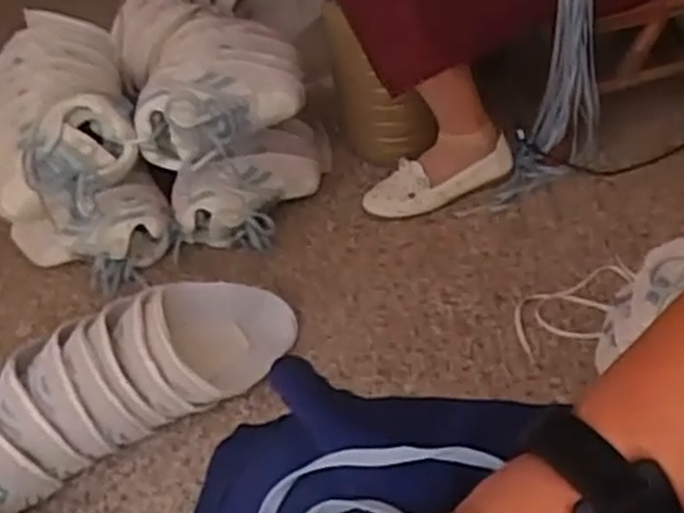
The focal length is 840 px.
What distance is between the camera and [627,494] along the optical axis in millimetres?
295

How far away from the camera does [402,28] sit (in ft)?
3.77

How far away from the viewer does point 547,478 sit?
0.31 meters

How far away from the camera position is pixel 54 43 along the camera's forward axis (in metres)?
1.23

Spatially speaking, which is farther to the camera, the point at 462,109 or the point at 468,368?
the point at 462,109

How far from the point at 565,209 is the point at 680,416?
93.2cm

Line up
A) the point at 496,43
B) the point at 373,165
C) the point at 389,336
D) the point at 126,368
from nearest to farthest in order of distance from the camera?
the point at 126,368, the point at 389,336, the point at 496,43, the point at 373,165

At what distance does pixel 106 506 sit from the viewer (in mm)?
962

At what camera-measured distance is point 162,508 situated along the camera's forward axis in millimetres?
951

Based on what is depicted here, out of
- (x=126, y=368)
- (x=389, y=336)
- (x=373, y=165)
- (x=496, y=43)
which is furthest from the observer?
(x=373, y=165)

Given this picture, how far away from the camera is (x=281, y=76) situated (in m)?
1.16

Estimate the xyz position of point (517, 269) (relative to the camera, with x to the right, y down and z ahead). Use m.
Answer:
(0.240, 0.018, 1.136)

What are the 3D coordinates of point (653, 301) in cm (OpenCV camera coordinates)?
(28.8, 4.1, 76.3)

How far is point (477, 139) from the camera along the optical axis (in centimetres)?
119.5

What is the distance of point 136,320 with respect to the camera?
0.99 metres

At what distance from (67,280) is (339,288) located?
1.380 ft

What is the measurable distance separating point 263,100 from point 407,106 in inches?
8.48

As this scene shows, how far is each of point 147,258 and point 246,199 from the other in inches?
6.88

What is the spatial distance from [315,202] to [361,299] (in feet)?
0.73

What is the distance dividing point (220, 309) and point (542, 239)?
1.491 ft

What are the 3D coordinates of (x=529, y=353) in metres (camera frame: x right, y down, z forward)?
(0.232, 0.119, 1.024)

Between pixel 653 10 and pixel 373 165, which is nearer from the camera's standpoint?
pixel 653 10

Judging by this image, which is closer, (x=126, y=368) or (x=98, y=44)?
(x=126, y=368)
